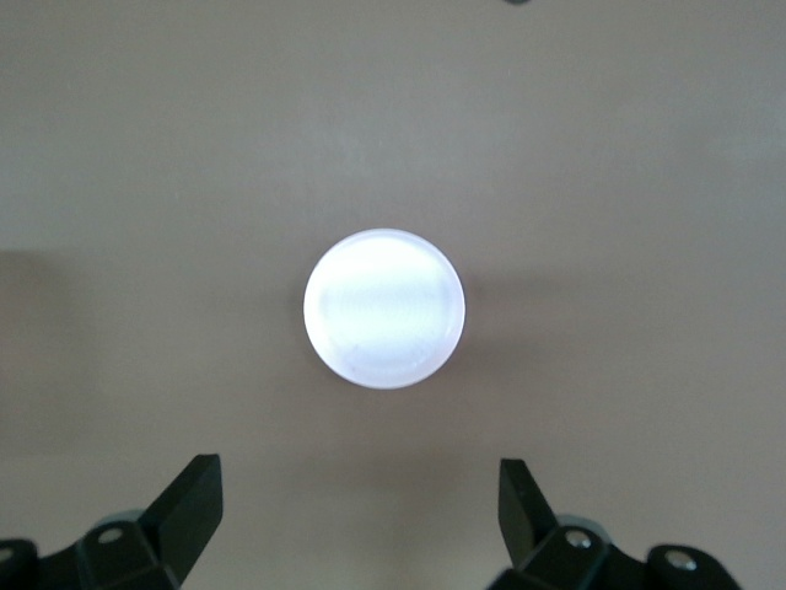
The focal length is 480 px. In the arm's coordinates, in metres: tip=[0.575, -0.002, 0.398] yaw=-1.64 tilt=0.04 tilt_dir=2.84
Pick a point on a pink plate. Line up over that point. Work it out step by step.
Pink plate: pixel (385, 310)
Going straight down, the gripper lands at: (386, 295)
Offset right in the picture ≈ -0.002 m
Offset up in the picture ≈ -0.018 m
Picture right, in the arm's axes = (cos(yaw), sin(yaw)) = (cos(-1.64), sin(-1.64)) = (-0.069, -0.998)
Picture up, in the arm's axes = (-sin(yaw), cos(yaw)) = (0.998, -0.069)
Move = offset right * picture right + offset up * picture up = -0.002 * (-0.069, -0.998) + (-0.018) * (0.998, -0.069) = (-0.018, 0.003) m
Goal = tip + move = (0.575, -0.002) + (-0.018, 0.003) = (0.557, 0.001) m
Distance to move = sqrt((-0.018)^2 + 0.003^2) = 0.018 m
Lined up already (within 0.02 m)? 0.018 < 0.02, so yes
